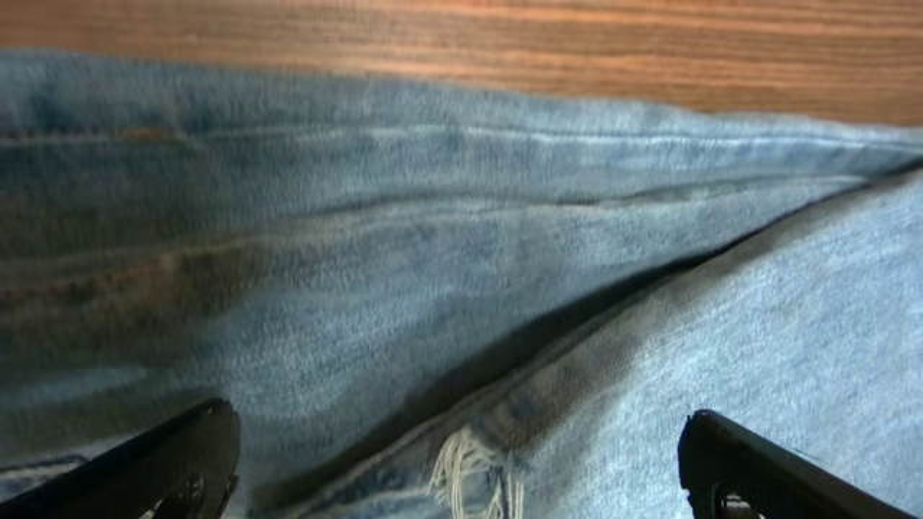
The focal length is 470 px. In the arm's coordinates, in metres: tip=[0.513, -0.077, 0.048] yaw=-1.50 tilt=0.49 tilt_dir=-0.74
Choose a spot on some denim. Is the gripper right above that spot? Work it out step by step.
Denim: at (469, 276)
Going straight down, the gripper lands at: (412, 367)
Error right in the image ≈ 0.015 m
Error up in the image ≈ 0.025 m
Image right, in the arm's axes = (cos(yaw), sin(yaw)) = (cos(-1.50), sin(-1.50)) = (0.071, -0.997)
Image up, in the arm's axes = (-sin(yaw), cos(yaw)) = (0.997, 0.071)
Move = error right · image right + error up · image up = 0.015 · (0.071, -0.997) + 0.025 · (0.997, 0.071) = (0.026, -0.013) m
Goal = tip + move = (0.513, -0.077) + (0.026, -0.013) = (0.539, -0.090) m
Length of the move = √(0.026² + (-0.013)²) = 0.029 m
Lined up (within 0.02 m)? 0.029 ≥ 0.02, so no
